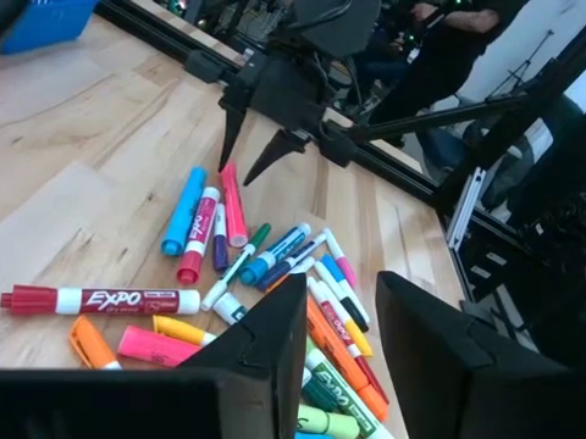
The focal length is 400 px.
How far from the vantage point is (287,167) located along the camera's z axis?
55.9 centimetres

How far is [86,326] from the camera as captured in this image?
0.253m

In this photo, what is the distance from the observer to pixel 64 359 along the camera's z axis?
0.243 metres

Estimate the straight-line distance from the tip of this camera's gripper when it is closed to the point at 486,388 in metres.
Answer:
0.057

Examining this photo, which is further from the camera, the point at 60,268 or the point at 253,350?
the point at 60,268

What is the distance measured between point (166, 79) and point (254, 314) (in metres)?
0.558

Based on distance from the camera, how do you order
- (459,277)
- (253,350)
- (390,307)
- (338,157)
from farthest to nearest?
(459,277) > (338,157) > (390,307) > (253,350)

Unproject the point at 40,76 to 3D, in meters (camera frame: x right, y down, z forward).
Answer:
(-0.266, -0.152, 0.426)

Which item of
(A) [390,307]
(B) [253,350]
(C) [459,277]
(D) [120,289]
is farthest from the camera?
(C) [459,277]

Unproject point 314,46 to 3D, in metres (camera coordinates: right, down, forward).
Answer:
(0.017, -0.134, 0.306)

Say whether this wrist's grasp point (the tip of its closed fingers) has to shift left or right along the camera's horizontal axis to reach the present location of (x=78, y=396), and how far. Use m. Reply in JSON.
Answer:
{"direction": "left", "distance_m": 0.034}

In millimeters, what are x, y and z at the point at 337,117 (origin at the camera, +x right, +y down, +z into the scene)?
(91, -205, 796)

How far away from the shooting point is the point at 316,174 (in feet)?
1.923

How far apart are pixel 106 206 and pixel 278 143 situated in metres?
0.172

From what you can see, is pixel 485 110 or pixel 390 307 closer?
pixel 390 307

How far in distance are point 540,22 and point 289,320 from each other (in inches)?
216.62

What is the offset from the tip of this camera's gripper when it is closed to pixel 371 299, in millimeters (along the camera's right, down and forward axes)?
(74, 70, 330)

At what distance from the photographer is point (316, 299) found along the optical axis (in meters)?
0.390

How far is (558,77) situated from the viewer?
578 mm

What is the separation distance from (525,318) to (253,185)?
2680 mm

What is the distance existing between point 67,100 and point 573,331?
268.4 centimetres

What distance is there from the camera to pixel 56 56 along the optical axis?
18.41 inches

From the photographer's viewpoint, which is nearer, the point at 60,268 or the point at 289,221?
the point at 60,268

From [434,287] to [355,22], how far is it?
0.361 meters

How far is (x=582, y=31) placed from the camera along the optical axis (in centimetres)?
55.3

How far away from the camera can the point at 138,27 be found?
2.003 feet

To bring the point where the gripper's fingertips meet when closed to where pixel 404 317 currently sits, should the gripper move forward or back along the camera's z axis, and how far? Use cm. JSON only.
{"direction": "back", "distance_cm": 2.6}
